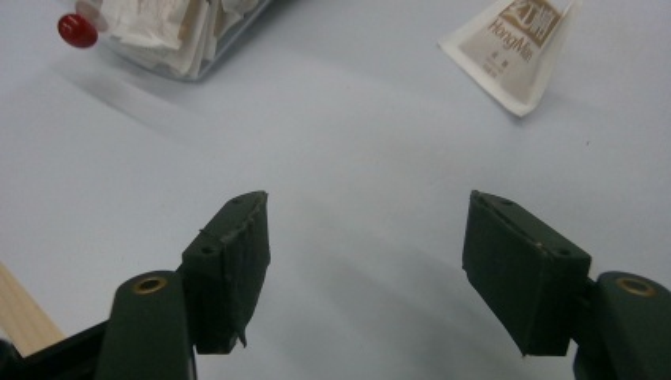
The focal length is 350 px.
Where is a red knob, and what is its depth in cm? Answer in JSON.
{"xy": [78, 32], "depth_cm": 17.9}
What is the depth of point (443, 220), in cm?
13.3
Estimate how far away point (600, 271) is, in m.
0.117
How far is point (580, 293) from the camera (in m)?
0.066
